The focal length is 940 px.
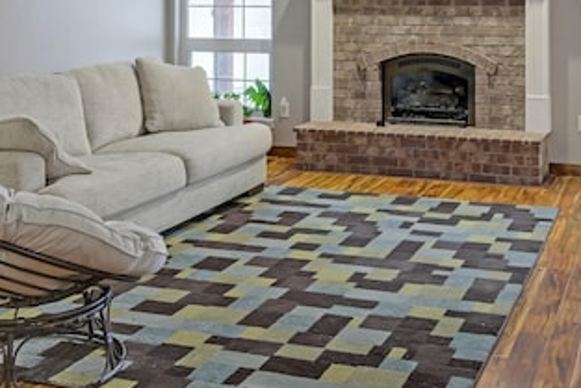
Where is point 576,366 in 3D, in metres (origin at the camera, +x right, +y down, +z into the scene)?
(1.02, 0.62, 3.34)

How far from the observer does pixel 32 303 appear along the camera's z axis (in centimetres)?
309

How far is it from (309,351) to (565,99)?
4469 millimetres

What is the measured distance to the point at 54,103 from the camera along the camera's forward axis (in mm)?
5442

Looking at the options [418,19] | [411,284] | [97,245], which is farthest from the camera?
[418,19]

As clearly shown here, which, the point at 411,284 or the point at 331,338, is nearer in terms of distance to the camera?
the point at 331,338

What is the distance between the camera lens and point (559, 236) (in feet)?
17.5

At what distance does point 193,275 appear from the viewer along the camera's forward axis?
4548 millimetres

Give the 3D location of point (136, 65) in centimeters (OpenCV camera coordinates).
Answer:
(-105, -87, 642)

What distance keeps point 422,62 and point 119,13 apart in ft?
8.12

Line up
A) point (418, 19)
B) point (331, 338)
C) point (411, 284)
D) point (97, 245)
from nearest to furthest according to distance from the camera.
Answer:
point (97, 245), point (331, 338), point (411, 284), point (418, 19)

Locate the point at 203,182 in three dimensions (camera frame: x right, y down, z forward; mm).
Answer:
(-527, -69, 5738)

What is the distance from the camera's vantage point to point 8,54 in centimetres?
625

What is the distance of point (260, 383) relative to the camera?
322 cm

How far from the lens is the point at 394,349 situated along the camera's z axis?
3542 mm

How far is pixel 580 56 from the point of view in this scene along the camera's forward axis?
716 cm

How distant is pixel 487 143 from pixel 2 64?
3468 mm

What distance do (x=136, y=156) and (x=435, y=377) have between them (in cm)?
257

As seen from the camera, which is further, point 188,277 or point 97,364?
point 188,277

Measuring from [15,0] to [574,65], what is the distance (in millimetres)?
4141

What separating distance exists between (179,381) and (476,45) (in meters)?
4.88

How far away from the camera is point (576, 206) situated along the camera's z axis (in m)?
6.15

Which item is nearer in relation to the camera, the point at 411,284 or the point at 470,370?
the point at 470,370
